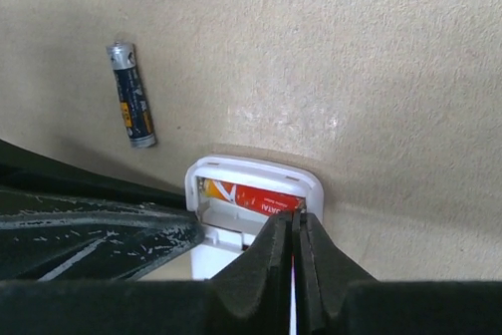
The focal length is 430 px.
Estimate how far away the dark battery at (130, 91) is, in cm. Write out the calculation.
True span ≈ 4.3 cm
Edge pixels: (118, 42), (145, 148)
Span in pixels = √((145 - 118)² + (148 - 42)²) = 109 px
Distance = focal length · true span / span in pixels = 430 · 4.3 / 109 = 17.0 cm
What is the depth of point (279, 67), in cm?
15.2
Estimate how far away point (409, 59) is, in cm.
13.6
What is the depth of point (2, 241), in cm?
13.3
